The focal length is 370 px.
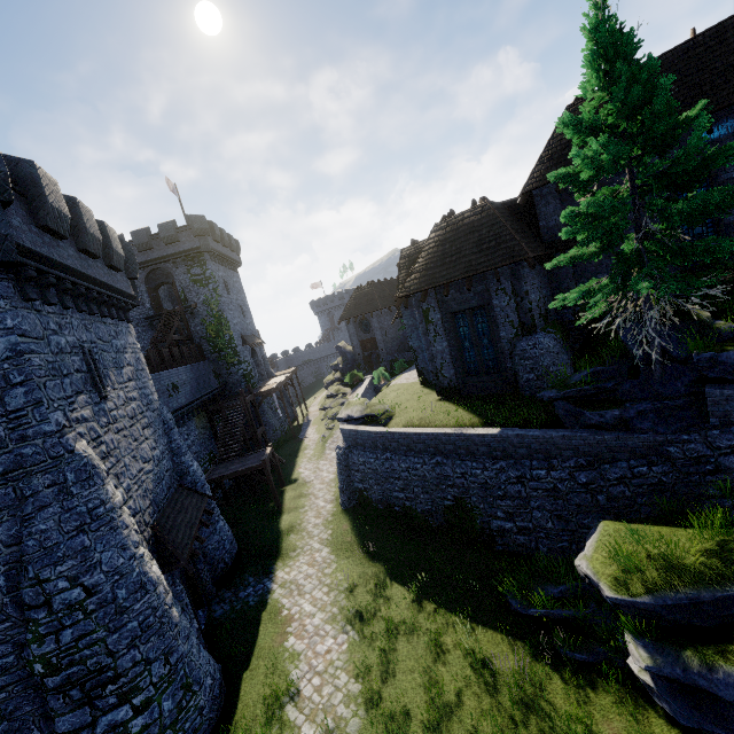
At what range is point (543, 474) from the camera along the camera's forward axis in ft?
40.3

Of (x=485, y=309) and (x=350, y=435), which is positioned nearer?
(x=485, y=309)

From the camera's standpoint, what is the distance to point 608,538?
9.23 metres

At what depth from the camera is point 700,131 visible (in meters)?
8.10

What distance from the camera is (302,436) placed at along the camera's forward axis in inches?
1463

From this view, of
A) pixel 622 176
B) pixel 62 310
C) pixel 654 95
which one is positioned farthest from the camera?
pixel 622 176

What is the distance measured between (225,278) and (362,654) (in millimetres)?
35743

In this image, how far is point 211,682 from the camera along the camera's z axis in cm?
1133

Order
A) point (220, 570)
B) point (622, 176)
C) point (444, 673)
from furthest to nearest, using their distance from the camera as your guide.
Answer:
point (220, 570), point (622, 176), point (444, 673)

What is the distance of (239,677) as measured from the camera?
12188 mm

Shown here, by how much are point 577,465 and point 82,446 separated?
14699 millimetres

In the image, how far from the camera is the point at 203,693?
35.5 feet

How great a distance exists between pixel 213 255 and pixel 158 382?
1857 centimetres

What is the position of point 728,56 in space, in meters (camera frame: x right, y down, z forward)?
(12.62, -10.82, 12.80)

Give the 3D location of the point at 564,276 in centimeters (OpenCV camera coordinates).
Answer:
(931, -424, 1727)

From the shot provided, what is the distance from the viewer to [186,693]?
1037cm

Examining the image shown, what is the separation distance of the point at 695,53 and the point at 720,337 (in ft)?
38.5

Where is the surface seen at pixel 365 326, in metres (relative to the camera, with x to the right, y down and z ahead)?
(-0.20, -4.83, 43.53)

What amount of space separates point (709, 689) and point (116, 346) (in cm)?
1962

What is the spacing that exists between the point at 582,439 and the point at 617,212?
6682mm

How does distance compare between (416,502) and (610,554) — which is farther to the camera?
(416,502)

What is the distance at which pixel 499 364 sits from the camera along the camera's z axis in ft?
57.4

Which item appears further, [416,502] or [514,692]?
[416,502]
